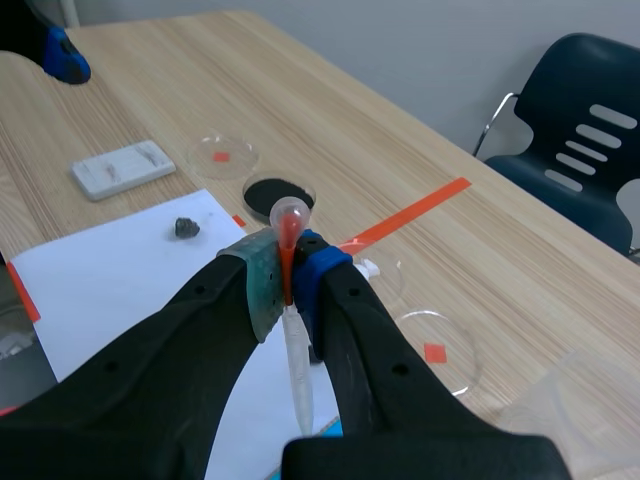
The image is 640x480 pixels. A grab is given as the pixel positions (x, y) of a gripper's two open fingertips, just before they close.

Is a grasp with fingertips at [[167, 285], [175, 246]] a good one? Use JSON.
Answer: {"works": false, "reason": "misses"}

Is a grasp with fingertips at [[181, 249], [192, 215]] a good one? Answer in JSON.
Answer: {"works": true}

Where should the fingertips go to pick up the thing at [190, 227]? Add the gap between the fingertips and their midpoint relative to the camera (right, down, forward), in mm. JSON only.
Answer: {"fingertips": [[181, 253], [190, 211]], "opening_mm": 61, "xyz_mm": [-152, -7, 422]}

